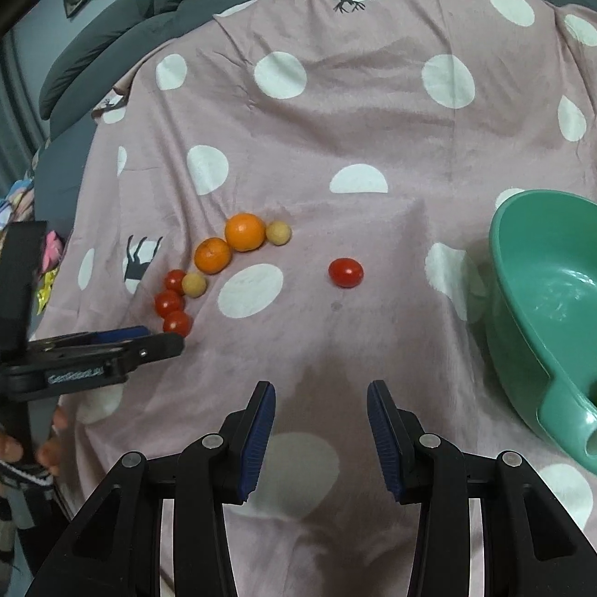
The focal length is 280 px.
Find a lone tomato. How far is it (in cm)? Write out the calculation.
Position in the image: (346, 272)
Endpoints: (328, 273), (363, 273)
Size in pixels = 363 - 328 = 35 px
Real size ≈ 2.9 cm
Depth = focal length × real size / size in pixels = 280 × 2.9 / 35 = 23.2 cm
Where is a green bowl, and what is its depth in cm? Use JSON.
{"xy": [555, 276], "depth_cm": 18.5}
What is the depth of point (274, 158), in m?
0.31
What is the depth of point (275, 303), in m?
0.25
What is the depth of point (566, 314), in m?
0.17
